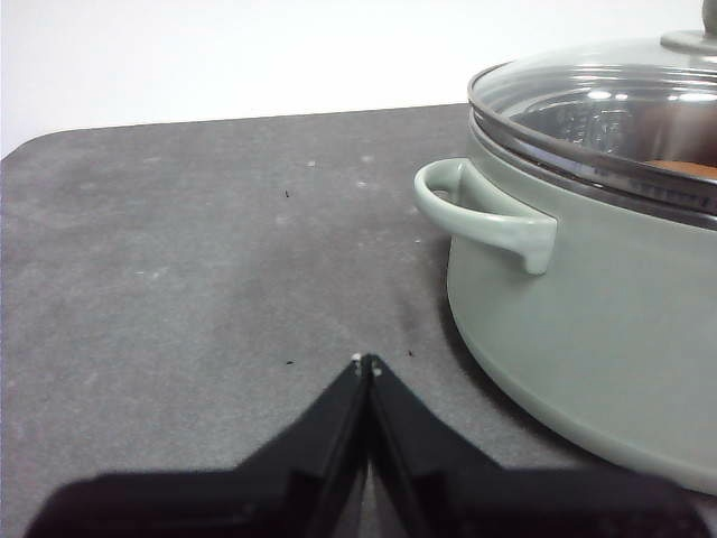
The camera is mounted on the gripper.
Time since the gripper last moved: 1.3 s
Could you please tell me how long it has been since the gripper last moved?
1.3 s

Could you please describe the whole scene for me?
A pale green pot with a clear, metal-rimmed lid stands on the right of a dark grey surface, partly out of view. The rest of the surface is mostly bare apart from a few small specks, with a plain white background behind it. The dark gripper fingers reach in from the bottom edge.

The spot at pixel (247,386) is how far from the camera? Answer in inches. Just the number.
11.5

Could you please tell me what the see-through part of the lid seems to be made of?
Glass, or clear plastic

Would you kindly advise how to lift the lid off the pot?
Grip the knob on top and raise the lid straight up, keeping it level.

